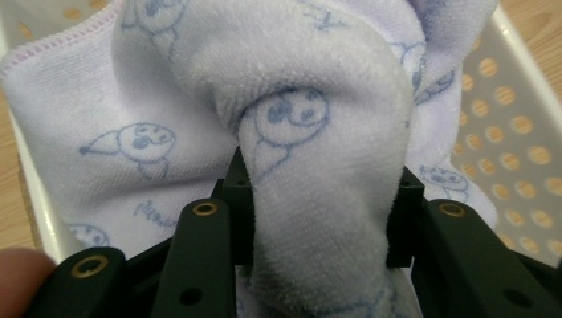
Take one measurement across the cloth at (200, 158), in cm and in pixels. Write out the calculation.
Physical size ≈ 15.6 cm
Opposite edges: (33, 158), (447, 158)
Size in pixels = 447 − 33 = 414 px
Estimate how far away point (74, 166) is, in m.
0.095
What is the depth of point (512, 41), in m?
0.122
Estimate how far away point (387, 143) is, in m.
0.064
